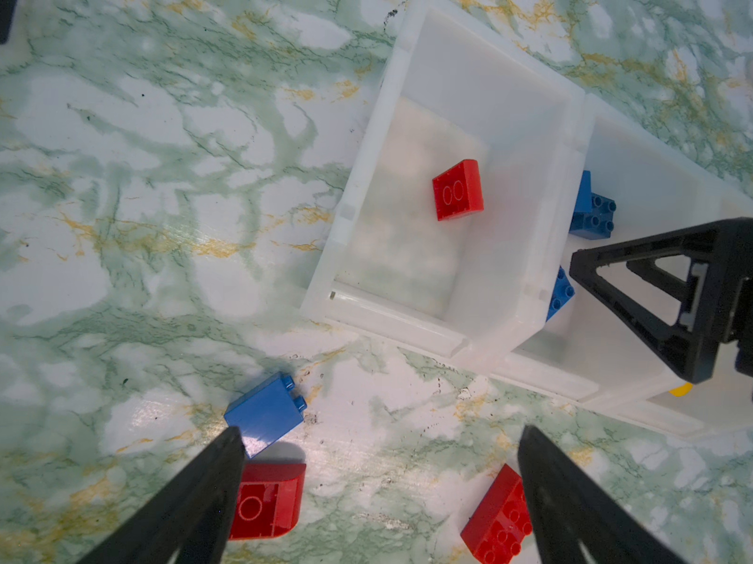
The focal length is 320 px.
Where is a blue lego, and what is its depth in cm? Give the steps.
Position in the image: (267, 412)
Opposite edges: (251, 390), (282, 435)
Size in the image = sqrt((282 - 251)^2 + (435 - 390)^2) = 55 px
Actual size: about 3.4 cm
Depth = focal length * actual size / size in the image = 320 * 3.4 / 55 = 19.8 cm
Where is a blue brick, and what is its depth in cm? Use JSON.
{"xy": [590, 226], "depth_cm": 26.4}
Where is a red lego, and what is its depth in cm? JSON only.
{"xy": [496, 529], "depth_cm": 23.8}
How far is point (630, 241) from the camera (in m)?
0.167
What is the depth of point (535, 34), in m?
0.286
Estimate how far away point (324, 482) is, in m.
0.225
